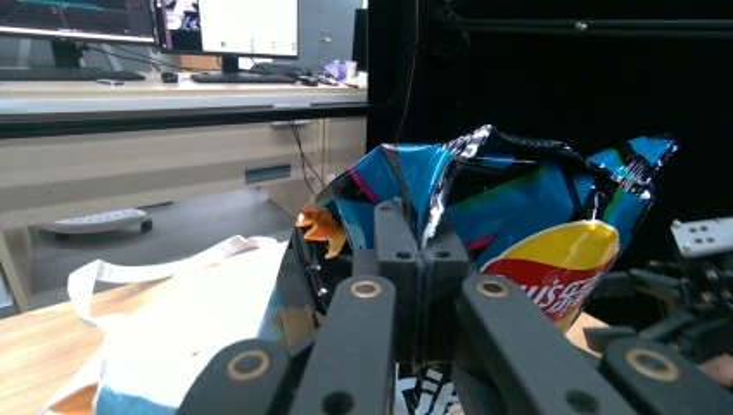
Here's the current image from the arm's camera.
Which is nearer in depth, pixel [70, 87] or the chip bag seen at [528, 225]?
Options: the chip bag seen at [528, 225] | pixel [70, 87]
the chip bag seen at [528, 225]

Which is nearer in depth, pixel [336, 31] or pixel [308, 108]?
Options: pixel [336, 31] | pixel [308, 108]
pixel [308, 108]

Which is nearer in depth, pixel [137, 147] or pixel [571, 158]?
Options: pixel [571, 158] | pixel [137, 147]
pixel [571, 158]

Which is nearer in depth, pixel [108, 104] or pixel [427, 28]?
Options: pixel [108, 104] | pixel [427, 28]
pixel [108, 104]

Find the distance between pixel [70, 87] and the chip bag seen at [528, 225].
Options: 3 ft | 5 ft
5 ft

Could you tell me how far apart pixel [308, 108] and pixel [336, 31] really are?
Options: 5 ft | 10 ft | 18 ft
10 ft

